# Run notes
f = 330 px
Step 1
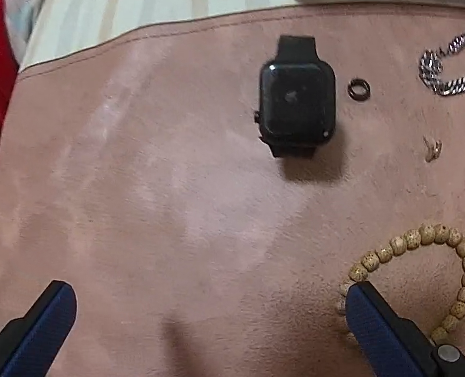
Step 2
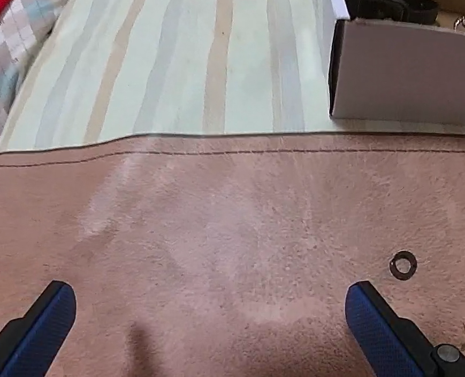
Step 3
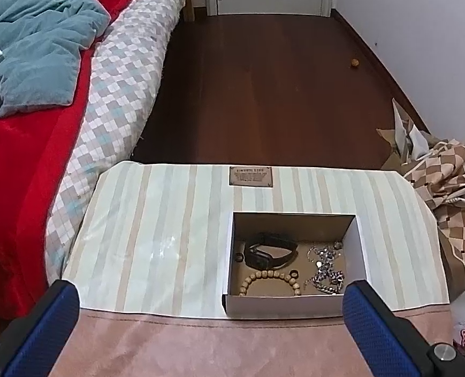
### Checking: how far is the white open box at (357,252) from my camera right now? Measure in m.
about 0.418 m

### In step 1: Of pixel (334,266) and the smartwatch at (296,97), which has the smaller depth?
the smartwatch at (296,97)

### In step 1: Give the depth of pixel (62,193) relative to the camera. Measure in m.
about 0.205 m

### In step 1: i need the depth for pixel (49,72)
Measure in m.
about 0.237 m

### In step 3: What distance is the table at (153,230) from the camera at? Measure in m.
about 0.504 m

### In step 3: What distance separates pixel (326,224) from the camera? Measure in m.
about 0.452 m

